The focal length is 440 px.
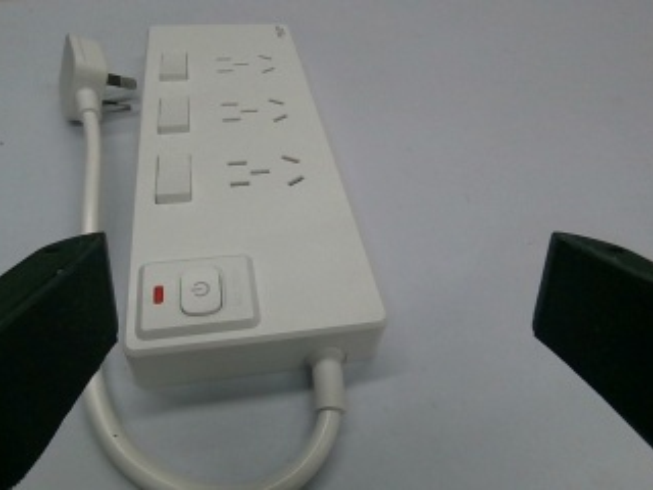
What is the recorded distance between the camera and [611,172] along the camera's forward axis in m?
0.253

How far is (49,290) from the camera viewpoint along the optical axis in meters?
0.067

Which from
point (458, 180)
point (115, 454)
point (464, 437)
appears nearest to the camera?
point (115, 454)

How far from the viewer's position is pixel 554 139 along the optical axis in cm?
26.6

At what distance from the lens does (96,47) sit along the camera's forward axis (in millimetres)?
219

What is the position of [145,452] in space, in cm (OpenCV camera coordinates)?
(-5.7, 6.5, 13.5)

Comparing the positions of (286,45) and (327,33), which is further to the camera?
(327,33)

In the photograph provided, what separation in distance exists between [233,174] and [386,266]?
0.075 metres

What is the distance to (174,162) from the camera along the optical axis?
0.592 feet

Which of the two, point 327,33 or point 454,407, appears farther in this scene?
point 327,33

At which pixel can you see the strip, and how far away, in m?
(252, 205), 0.172 m

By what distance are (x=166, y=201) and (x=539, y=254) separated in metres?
0.165

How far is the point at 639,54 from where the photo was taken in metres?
0.351

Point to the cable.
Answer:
[109, 433]

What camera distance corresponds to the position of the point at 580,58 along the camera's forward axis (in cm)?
33.5

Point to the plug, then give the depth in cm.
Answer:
(82, 66), 20.5 cm

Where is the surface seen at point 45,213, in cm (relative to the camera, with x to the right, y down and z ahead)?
(-12.4, -1.4, 18.7)

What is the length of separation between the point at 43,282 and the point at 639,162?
29.9cm

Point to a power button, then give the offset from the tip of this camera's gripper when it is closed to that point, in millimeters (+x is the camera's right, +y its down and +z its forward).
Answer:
(198, 295), offset (-43, 14, 29)

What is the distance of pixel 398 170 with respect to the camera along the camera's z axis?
0.233m
